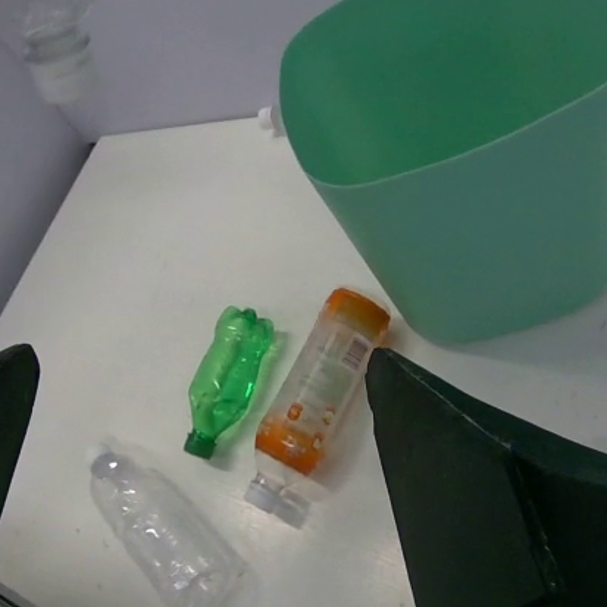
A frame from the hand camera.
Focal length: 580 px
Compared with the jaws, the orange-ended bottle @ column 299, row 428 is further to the right in the image.
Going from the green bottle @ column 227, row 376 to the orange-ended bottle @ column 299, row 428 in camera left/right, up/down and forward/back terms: 6.2 cm right, 3.1 cm down and 8.9 cm back.
